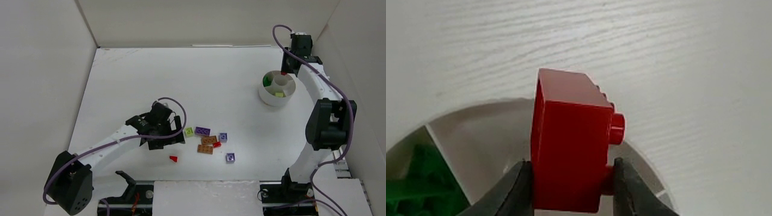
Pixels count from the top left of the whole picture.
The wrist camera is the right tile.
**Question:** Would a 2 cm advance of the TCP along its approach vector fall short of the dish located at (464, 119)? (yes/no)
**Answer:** yes

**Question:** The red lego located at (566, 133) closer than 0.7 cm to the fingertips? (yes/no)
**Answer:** no

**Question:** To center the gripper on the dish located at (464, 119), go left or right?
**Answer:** Horizontally, the dish located at (464, 119) is offset from the gripper to the left.

